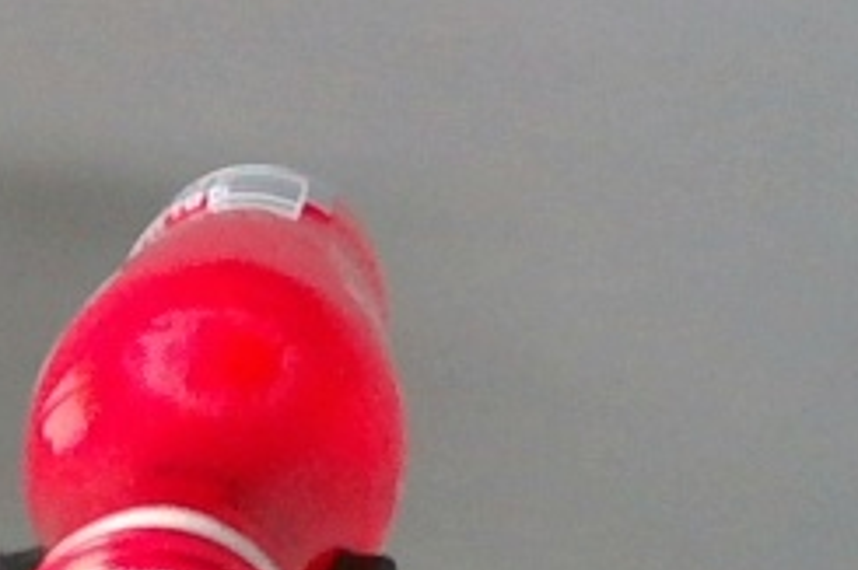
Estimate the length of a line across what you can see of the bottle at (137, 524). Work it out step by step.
Real size ≈ 3.6 cm
Edges: (29, 505), (329, 559)
Apparent size = √((329 - 29)² + (559 - 505)²) = 305 px
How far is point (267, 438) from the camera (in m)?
0.147
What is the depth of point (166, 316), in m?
0.161
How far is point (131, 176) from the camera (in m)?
0.577
